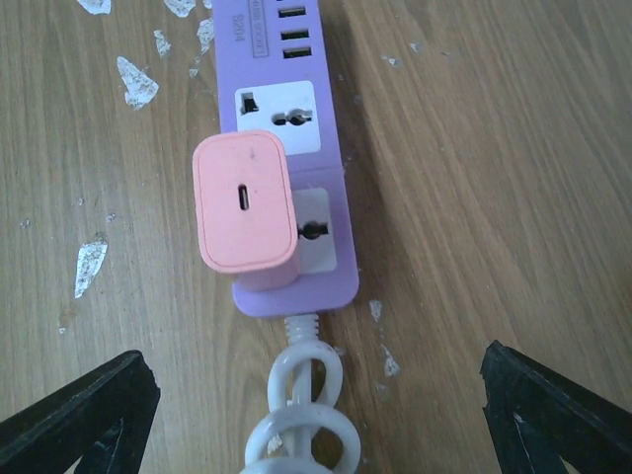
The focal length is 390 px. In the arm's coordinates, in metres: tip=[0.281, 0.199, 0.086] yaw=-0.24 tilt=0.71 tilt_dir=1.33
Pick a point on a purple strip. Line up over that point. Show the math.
Purple strip: pixel (331, 286)
Going straight down, the gripper lands at: (320, 359)
Offset right in the picture ≈ 0.004 m
Offset up in the picture ≈ 0.027 m
Picture right, in the arm's axes = (cos(yaw), sin(yaw)) = (cos(-0.24), sin(-0.24)) = (0.971, -0.238)
Picture up, in the arm's axes = (-sin(yaw), cos(yaw)) = (0.238, 0.971)
Move = offset right × picture right + offset up × picture up = 0.004 × (0.971, -0.238) + 0.027 × (0.238, 0.971) = (0.010, 0.025) m
Target = tip + move = (0.281, 0.199) + (0.010, 0.025) = (0.291, 0.224) m
Length of the move = √(0.010² + 0.025²) = 0.027 m
Lined up to begin with (within 0.02 m)? 0.027 ≥ 0.02, so no
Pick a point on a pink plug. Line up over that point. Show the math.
Pink plug: pixel (247, 203)
Going straight down, the gripper lands at: (320, 359)
Offset right in the picture ≈ -0.020 m
Offset up in the picture ≈ 0.045 m
Picture right, in the arm's axes = (cos(yaw), sin(yaw)) = (cos(-0.24), sin(-0.24)) = (0.971, -0.238)
Picture up, in the arm's axes = (-sin(yaw), cos(yaw)) = (0.238, 0.971)
Move = offset right × picture right + offset up × picture up = -0.020 × (0.971, -0.238) + 0.045 × (0.238, 0.971) = (-0.009, 0.048) m
Target = tip + move = (0.281, 0.199) + (-0.009, 0.048) = (0.272, 0.247) m
Length of the move = √((-0.009)² + 0.048²) = 0.049 m
Lined up to begin with (within 0.02 m)? 0.049 ≥ 0.02, so no
